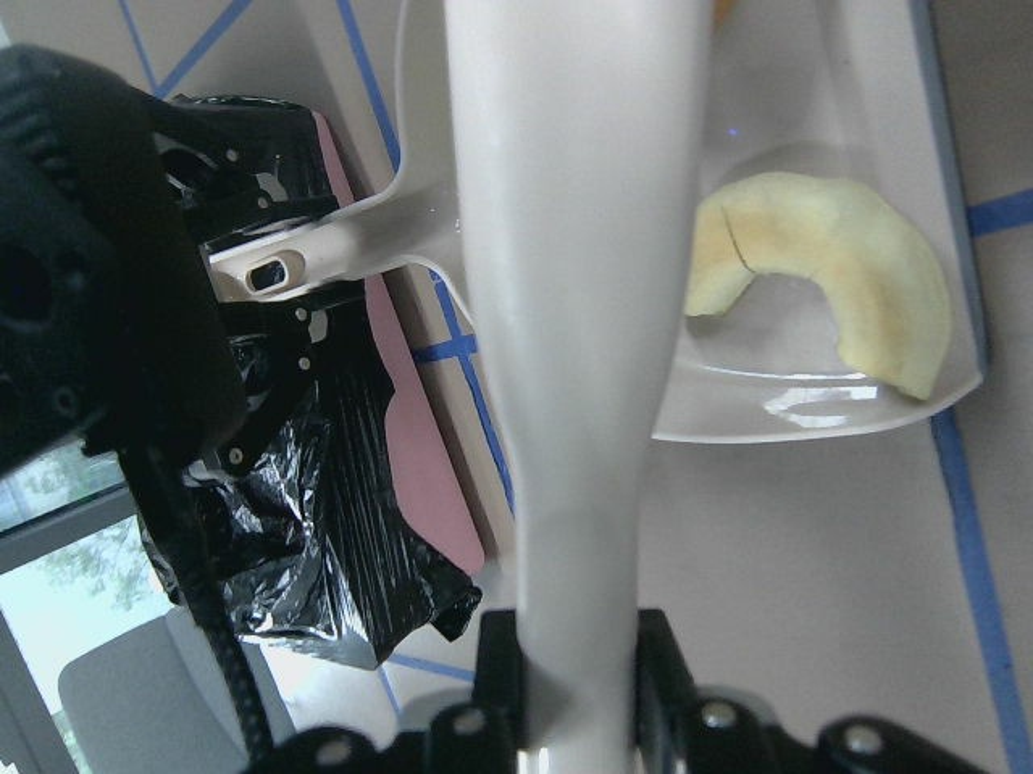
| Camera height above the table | 27.5 cm |
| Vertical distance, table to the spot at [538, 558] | 19.3 cm |
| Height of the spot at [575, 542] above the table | 19.0 cm |
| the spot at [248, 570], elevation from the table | 11.8 cm |
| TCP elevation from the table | 18.1 cm |
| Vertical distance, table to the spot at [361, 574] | 9.2 cm |
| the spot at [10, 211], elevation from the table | 22.4 cm |
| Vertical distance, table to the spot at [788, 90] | 0.0 cm |
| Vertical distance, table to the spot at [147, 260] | 19.7 cm |
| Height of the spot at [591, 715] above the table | 19.9 cm |
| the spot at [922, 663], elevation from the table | 0.0 cm |
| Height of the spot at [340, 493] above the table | 8.7 cm |
